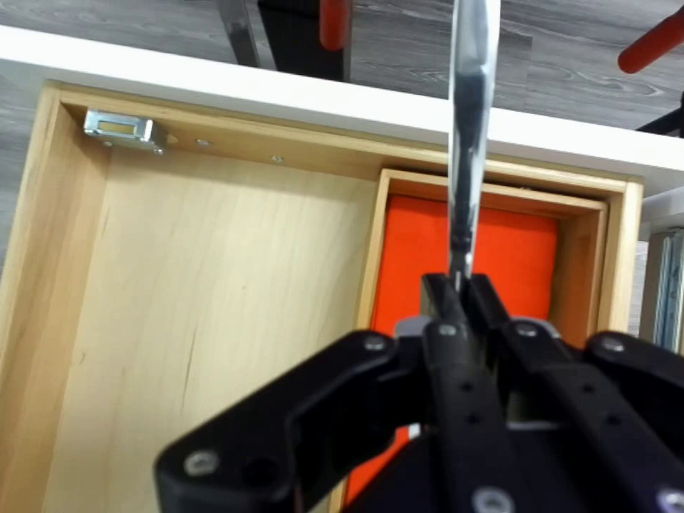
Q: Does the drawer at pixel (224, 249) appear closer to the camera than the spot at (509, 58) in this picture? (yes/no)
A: Yes
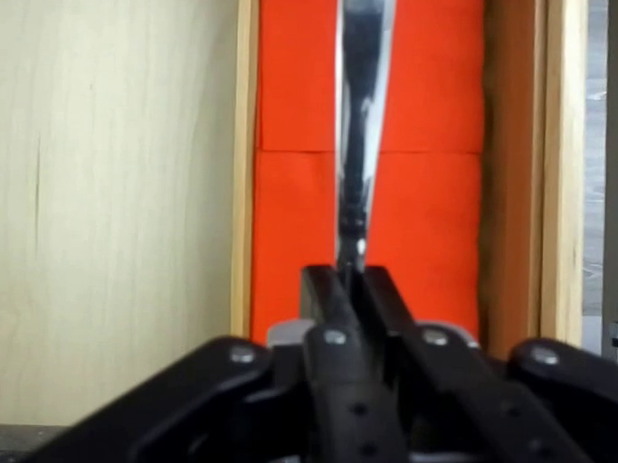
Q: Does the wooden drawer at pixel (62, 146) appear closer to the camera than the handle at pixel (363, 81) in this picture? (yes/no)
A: No
